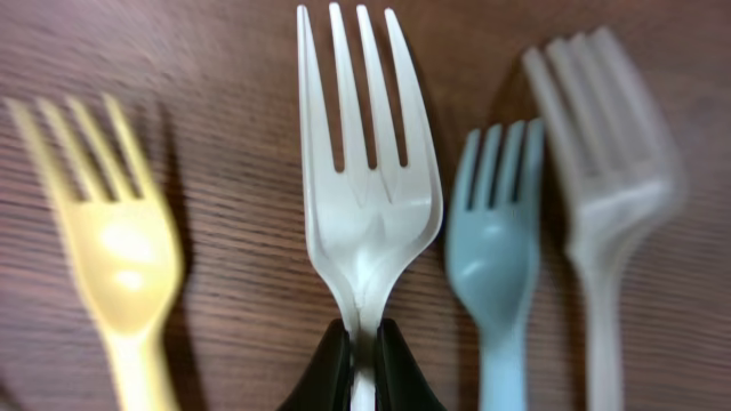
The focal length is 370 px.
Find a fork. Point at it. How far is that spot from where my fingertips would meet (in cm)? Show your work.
Where the fingertips would meet: at (362, 338), depth ≈ 9.5 cm
Fork: at (115, 218), depth ≈ 8.8 cm
Ahead = object depth − fingertip depth = 8.8 − 9.5 = -0.7 cm
Right of the fingertips ≈ -5.9 cm
Down from the fingertips ≈ -3.1 cm
Total distance = √(ahead² + right² + down²) = √((-0.7)² + (-5.9)² + (-3.1)²) = 6.7 cm
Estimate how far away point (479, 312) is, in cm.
10.2
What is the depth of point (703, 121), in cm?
10.2
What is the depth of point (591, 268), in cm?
10.1
